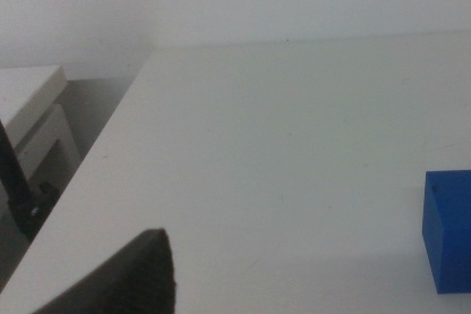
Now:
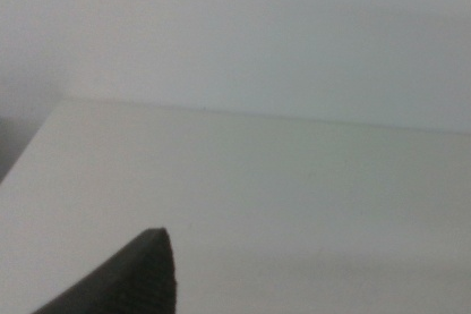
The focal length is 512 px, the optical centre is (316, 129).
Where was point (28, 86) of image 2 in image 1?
[122, 42]
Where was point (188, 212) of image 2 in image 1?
[284, 123]
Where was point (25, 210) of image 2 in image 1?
[132, 136]
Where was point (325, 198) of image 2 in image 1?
[424, 98]
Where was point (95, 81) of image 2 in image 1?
[181, 26]
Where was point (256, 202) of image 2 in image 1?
[351, 108]
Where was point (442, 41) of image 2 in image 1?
out of view
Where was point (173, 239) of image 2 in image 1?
[273, 145]
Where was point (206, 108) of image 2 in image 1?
[289, 38]
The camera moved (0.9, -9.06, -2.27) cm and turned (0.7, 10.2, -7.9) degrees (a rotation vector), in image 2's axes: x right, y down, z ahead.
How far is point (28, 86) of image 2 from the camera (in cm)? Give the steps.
Match in image 1: (122, 42)
Lens distortion: small
With the camera's turn undone = (122, 42) rotated by (-0.7, -10.2, 7.9) degrees = (25, 6)
Shift in y = 6 − 86 = -80 px
Pixels from centre = 6 − 129 = -123 px
Depth = (focal length × move down − pixels from centre × move ahead) / shift = (512 × (-9.06) − (-123) × (-2.27)) / (-80) = (-4638.72 − 279.21) / (-80) = -4917.93 / (-80) = 61.5 cm
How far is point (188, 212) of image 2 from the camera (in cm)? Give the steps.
Match in image 1: (284, 123)
Lens distortion: small
With the camera's turn undone = (284, 123) rotated by (-0.7, -10.2, 7.9) degrees = (192, 118)
Shift in y = 118 − 212 = -94 px
Pixels from centre = 118 − 129 = -11 px
Depth = (focal length × move down − pixels from centre × move ahead) / shift = (512 × (-9.06) − (-11) × (-2.27)) / (-94) = (-4638.72 − 24.97) / (-94) = -4663.69 / (-94) = 49.6 cm
